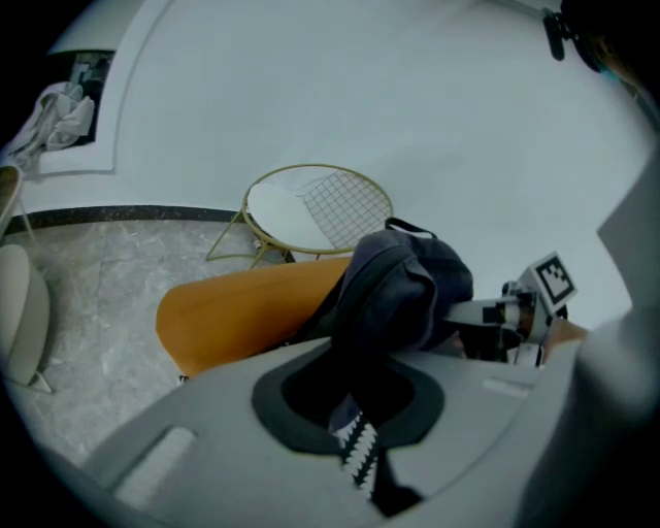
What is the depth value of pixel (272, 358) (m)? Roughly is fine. 0.07 m
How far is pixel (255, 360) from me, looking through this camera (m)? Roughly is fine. 0.07 m
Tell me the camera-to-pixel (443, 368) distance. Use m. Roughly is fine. 0.05 m
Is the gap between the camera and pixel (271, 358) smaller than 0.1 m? yes
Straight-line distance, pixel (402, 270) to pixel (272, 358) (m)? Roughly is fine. 0.09 m
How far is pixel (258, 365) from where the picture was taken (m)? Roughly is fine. 0.07 m
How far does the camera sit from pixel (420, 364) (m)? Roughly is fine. 0.06 m
